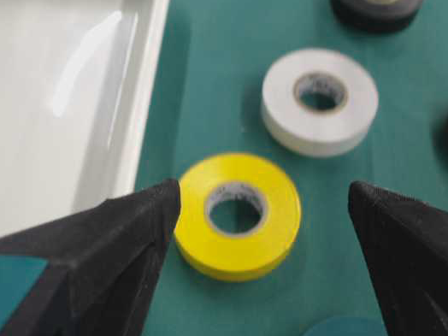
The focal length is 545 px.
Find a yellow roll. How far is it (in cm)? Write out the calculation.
Location: (275, 216)
Endpoints: (232, 281), (245, 154)
Apparent span = sqrt((245 - 232)^2 + (281 - 154)^2) = 128 px
Physical span: about 7.5 cm
Depth = focal length * physical span / apparent span = 545 * 7.5 / 128 = 31.9 cm
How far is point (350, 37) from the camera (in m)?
0.41
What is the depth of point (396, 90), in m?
0.39
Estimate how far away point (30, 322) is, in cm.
8.9
